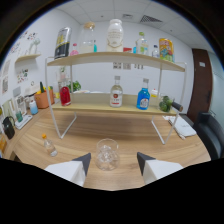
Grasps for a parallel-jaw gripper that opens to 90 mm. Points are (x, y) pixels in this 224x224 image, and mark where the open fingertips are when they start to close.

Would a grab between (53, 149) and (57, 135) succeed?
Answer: No

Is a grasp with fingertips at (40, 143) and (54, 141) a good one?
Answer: Yes

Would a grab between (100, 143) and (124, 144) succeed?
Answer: No

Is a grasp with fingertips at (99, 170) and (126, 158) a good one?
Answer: No

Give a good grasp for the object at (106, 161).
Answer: [[92, 154], [122, 154]]

